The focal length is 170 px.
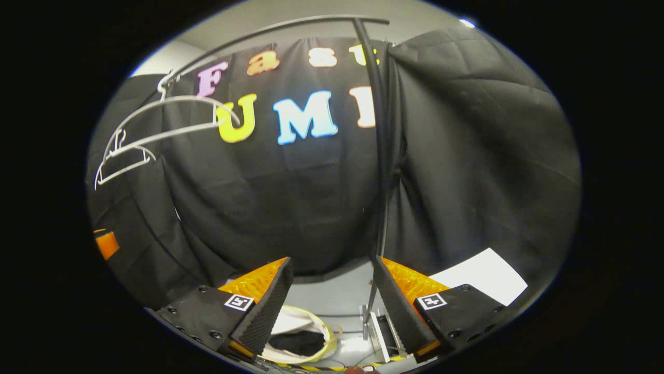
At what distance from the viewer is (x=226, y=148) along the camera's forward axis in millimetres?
807

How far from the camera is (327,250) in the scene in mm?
1067

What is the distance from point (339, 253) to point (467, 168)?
0.997m

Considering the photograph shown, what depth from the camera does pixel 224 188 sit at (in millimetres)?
850

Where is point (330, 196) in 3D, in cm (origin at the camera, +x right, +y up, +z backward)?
(-1.9, -3.6, -94.7)

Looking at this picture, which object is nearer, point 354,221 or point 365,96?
point 365,96

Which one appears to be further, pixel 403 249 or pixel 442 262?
pixel 403 249

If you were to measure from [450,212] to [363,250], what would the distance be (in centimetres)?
75.8

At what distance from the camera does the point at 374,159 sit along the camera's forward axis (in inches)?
35.60

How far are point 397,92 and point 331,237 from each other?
3.621ft

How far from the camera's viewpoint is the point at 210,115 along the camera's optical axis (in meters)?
0.740

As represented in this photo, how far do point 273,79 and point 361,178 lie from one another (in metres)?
0.881

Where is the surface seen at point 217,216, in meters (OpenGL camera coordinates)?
(-0.754, -0.189, -0.870)

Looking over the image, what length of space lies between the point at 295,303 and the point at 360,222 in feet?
2.749

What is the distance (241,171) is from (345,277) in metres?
1.112

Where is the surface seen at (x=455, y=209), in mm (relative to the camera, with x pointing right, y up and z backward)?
(582, -101, -637)

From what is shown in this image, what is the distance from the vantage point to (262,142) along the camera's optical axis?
83.6cm

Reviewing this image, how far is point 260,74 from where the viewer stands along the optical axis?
28.34 inches

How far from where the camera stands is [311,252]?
105.1 centimetres

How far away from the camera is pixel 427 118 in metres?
0.668

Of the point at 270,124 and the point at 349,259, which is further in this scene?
the point at 349,259
